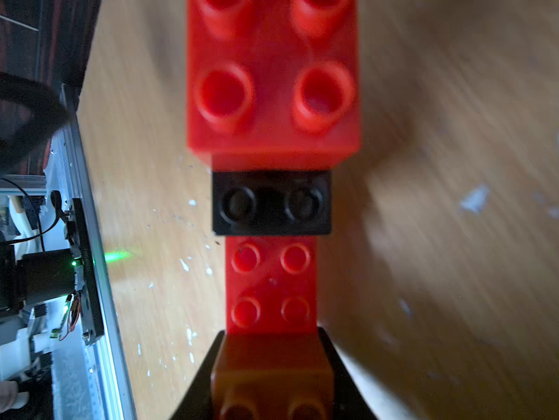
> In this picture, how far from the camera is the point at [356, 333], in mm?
~93 mm
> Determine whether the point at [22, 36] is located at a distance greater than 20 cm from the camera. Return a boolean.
true
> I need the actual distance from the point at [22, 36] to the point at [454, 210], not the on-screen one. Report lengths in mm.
~532 mm
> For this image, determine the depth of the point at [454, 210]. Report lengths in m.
~0.074 m
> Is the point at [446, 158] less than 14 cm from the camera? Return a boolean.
true
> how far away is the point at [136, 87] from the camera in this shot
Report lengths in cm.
~20.8 cm
